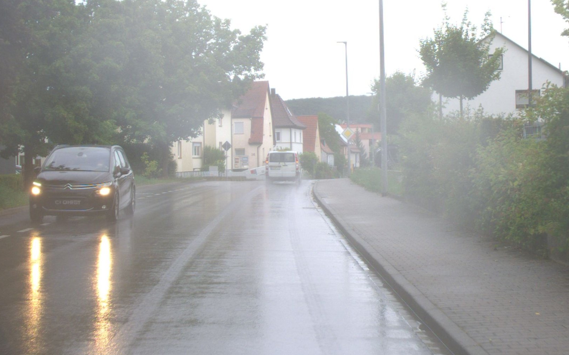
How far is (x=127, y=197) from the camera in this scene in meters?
25.7

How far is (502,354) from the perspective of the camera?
8.45 meters

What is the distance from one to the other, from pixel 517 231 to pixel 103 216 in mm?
12257

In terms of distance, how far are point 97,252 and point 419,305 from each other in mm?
14738

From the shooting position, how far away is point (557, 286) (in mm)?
12115

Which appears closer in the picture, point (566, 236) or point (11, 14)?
point (566, 236)

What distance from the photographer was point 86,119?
3520 cm

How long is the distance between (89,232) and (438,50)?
58.5ft

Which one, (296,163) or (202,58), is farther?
(202,58)

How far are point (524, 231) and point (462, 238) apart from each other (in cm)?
271

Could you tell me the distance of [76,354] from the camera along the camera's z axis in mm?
8883

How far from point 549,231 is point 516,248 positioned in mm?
1943

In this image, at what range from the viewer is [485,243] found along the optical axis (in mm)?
17511

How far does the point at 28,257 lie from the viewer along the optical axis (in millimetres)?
35139

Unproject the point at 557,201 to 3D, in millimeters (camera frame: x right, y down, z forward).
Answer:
(2877, 247, 12761)

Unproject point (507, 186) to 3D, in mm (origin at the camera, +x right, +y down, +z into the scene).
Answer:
(3133, 121, 17048)

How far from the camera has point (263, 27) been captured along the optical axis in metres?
69.8

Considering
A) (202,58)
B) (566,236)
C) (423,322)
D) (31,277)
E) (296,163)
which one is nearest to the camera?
(423,322)

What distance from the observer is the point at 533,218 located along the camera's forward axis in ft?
49.2

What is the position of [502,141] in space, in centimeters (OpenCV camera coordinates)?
(341, -56, 1893)

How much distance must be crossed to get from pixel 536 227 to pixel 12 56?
1516 centimetres

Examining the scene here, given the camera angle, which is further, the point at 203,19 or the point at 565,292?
the point at 203,19

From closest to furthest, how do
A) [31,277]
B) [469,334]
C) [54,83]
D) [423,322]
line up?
[469,334] → [423,322] → [31,277] → [54,83]
